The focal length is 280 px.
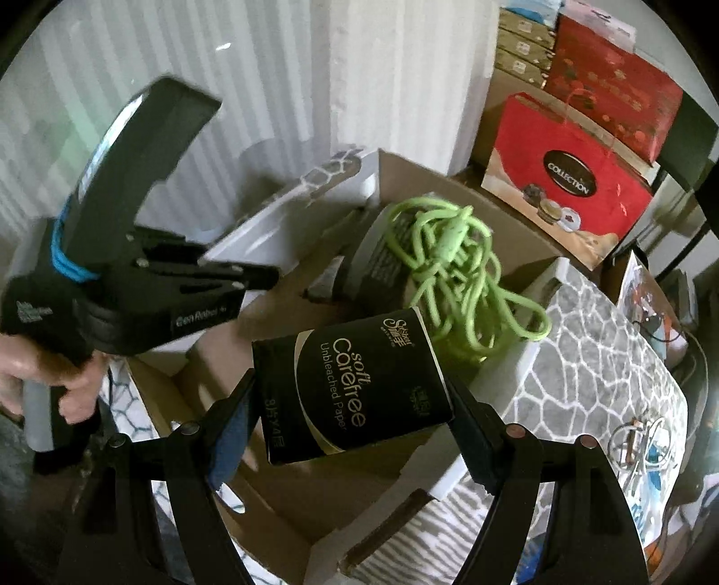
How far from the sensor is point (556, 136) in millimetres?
319

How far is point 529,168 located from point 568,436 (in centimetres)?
47.9

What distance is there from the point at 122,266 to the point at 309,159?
1.114ft

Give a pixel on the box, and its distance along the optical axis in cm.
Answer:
(287, 495), 13.6 cm

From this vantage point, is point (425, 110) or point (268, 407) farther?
point (425, 110)

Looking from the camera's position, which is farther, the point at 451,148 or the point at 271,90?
the point at 451,148

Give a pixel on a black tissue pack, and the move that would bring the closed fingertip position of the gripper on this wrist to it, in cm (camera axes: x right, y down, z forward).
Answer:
[352, 389], offset (-0.1, -0.3, -3.3)

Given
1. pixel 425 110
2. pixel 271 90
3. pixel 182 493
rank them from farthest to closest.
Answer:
1. pixel 425 110
2. pixel 271 90
3. pixel 182 493

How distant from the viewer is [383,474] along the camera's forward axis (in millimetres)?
141

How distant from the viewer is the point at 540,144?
0.35 meters

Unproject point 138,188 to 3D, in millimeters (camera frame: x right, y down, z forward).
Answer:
(-75, -38, 69)

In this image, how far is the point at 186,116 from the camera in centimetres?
6.8

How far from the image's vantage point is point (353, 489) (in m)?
0.14

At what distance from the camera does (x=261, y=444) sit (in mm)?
152

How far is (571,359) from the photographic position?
0.17 m

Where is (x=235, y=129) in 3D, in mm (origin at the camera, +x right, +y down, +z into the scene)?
(-161, -229, 301)

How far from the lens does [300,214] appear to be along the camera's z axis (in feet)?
0.62

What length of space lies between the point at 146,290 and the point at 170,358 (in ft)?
0.33

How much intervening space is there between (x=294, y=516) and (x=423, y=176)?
0.26m

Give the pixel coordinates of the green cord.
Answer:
(449, 275)

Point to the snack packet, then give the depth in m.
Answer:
[382,266], 0.163 m
